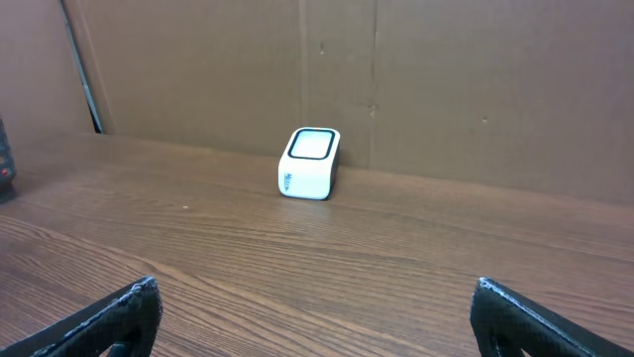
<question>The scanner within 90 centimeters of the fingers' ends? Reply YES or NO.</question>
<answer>YES.</answer>
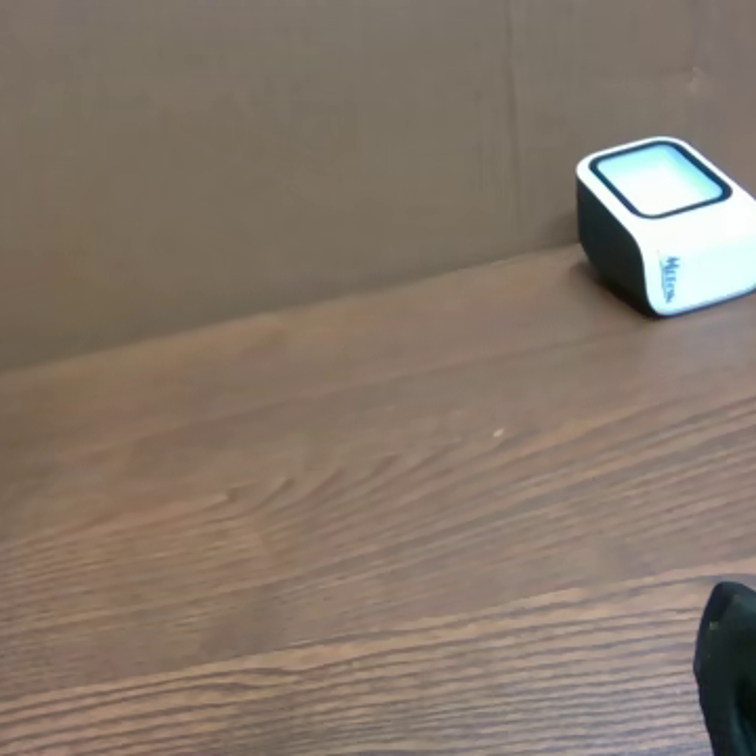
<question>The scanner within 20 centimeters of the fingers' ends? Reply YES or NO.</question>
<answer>NO.</answer>
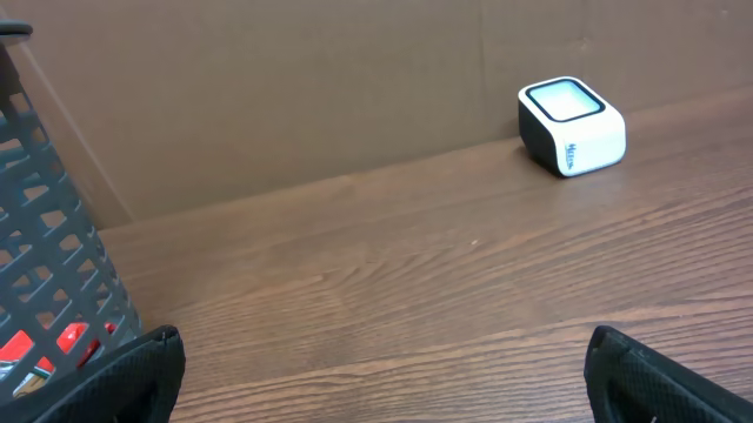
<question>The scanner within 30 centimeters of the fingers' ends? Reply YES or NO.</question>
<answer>NO.</answer>
